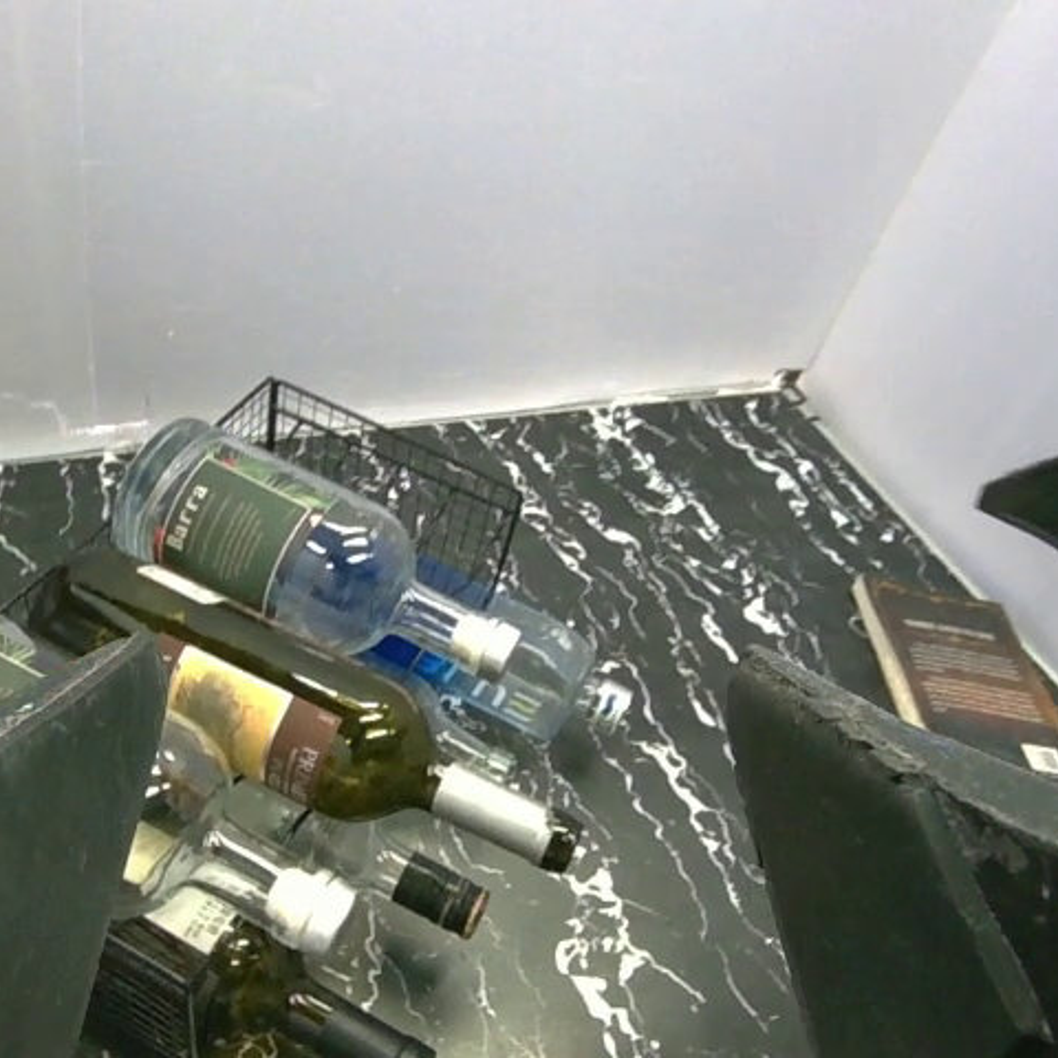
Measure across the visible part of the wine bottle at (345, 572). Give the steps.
Real size ≈ 23.2 cm
Edge pixels: (129, 469), (507, 650)
Size in pixels = √((507 - 129)² + (650 - 469)²) = 419 px
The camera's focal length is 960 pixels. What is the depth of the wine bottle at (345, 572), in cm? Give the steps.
Depth = focal length · real size / size in pixels = 960 · 23.2 / 419 = 53.2 cm
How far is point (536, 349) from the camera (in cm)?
93.7
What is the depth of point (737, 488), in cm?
92.9
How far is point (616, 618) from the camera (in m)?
0.772
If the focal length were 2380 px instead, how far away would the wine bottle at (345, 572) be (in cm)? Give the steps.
Depth = focal length · real size / size in pixels = 2380 · 23.2 / 419 = 131.8 cm
